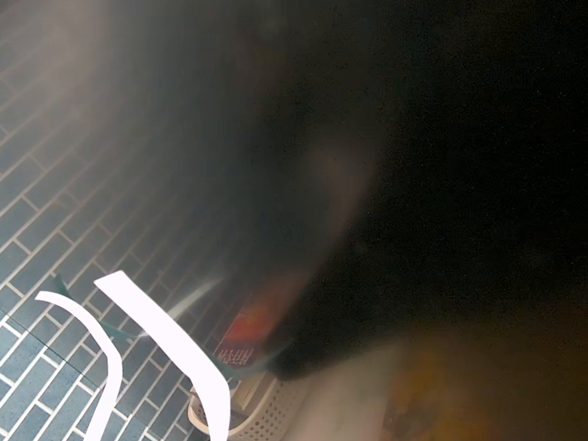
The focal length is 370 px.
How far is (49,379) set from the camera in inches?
21.78

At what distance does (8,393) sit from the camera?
50.4cm

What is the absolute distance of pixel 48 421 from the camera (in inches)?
21.00

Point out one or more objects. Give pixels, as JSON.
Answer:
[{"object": "note", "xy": [177, 354]}]

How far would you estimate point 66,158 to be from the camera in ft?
0.272

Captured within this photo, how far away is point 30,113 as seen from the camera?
0.255 ft

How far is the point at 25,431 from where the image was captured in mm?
505
